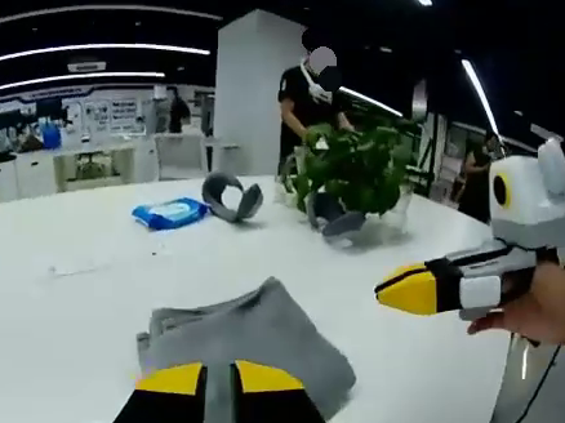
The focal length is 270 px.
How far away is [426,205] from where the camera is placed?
1.374 meters

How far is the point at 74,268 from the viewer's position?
1.205ft

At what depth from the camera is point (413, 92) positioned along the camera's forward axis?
75.44 inches

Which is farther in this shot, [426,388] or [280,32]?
[280,32]

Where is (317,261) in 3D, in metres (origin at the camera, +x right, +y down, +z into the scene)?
(0.074, 0.100, 0.556)

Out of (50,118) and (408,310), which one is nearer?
(408,310)

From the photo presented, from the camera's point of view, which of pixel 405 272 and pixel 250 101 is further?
pixel 250 101

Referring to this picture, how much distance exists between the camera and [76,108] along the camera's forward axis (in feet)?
13.628

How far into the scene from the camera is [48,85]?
362.9 centimetres

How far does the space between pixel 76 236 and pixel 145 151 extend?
2241 mm

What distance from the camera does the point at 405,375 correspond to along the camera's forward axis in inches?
11.05

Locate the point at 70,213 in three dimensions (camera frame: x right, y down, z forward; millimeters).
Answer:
(-582, -9, 594)

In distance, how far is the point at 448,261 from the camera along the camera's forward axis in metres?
0.202

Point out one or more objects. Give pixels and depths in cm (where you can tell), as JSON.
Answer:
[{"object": "plant", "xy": [355, 170], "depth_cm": 69.4}, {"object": "blue packet", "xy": [169, 213], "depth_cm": 61.7}, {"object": "gray towel", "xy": [253, 339]}]

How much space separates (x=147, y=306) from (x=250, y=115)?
3.161 metres

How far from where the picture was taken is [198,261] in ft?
1.571

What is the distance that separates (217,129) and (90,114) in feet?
10.368

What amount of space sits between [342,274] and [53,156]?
2.601 meters
